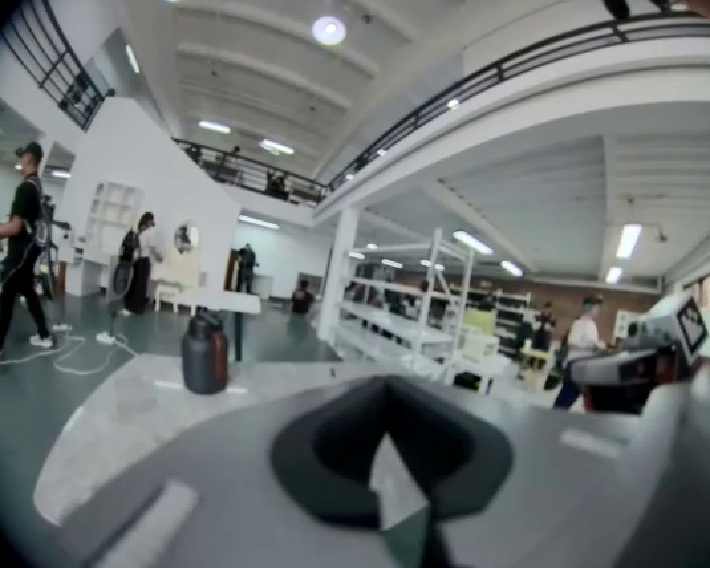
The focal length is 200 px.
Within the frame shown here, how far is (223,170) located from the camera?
436.3 cm

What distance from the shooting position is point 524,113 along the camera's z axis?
809mm

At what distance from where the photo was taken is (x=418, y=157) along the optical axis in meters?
1.78

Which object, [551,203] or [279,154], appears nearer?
[551,203]

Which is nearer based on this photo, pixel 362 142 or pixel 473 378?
pixel 473 378

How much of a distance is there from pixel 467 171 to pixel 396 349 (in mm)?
2344

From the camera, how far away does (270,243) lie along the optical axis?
587.5 centimetres

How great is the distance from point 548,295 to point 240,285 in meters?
8.69

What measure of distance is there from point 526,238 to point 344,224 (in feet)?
11.56

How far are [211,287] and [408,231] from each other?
4.14 metres

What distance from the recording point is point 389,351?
2.30 metres

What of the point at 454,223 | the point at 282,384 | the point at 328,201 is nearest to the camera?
the point at 282,384

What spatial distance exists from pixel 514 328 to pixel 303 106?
9487mm

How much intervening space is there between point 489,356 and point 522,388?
1999 mm

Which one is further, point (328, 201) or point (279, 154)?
point (279, 154)

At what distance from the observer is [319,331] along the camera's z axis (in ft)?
11.02

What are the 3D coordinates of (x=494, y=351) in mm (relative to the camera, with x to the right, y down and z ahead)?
(1644, 826, 1987)

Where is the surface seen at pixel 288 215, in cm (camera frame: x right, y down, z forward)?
(-178.7, -179.6, 510.1)

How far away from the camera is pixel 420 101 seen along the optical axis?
3492mm

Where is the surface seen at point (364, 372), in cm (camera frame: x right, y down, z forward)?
(3.5, 38.9, 84.1)

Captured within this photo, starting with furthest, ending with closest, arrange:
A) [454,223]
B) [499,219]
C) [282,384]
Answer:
[454,223] > [499,219] > [282,384]

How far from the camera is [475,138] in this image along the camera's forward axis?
3.882ft

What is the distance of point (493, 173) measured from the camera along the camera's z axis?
1.78 meters
